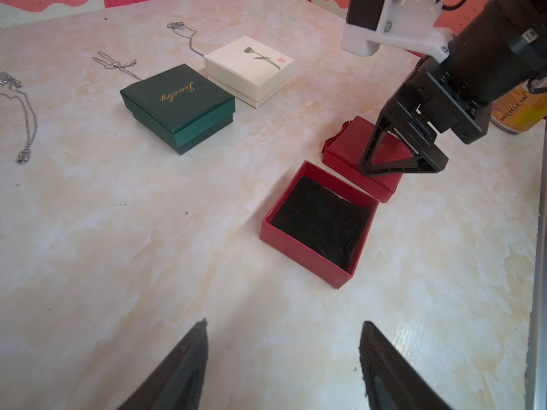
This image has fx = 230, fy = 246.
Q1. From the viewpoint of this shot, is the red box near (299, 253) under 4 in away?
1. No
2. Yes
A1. 1

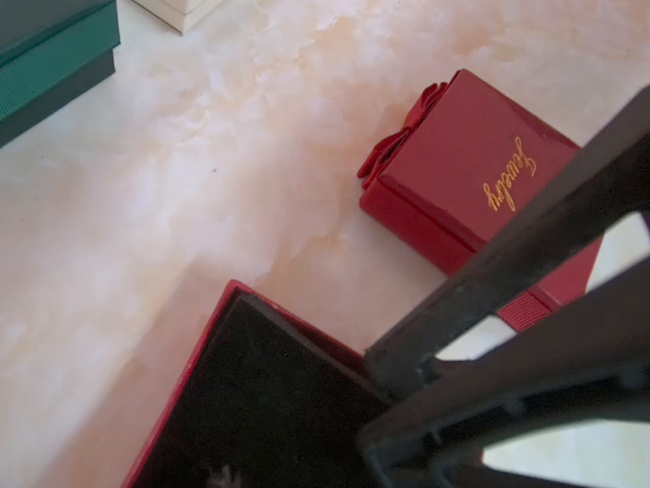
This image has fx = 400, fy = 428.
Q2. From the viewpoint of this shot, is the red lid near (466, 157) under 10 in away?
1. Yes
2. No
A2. 1

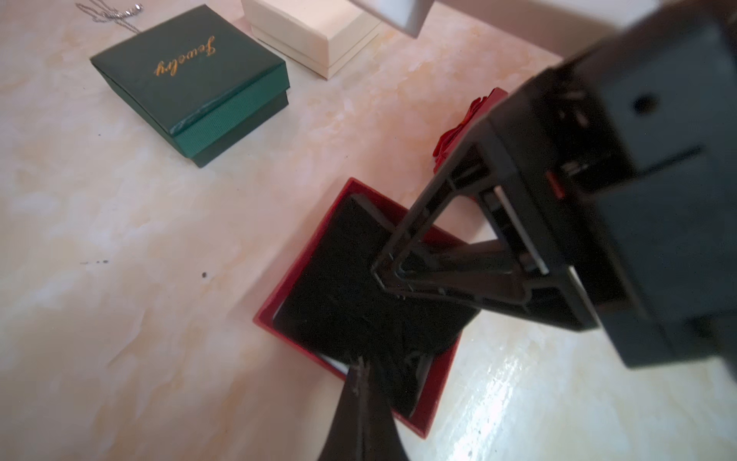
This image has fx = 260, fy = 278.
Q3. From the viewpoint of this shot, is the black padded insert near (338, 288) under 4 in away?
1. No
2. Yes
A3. 1

